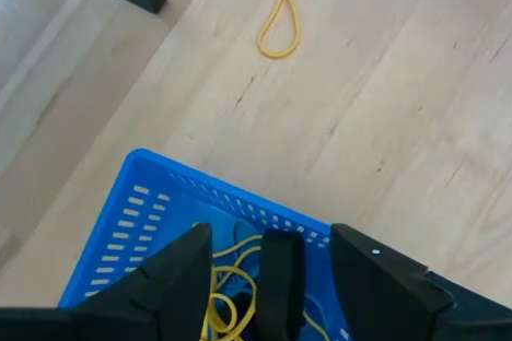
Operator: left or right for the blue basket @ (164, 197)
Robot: left
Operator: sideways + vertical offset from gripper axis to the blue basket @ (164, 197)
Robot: left by 5.6 cm and down by 3.2 cm
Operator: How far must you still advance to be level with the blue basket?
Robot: around 11.0 cm
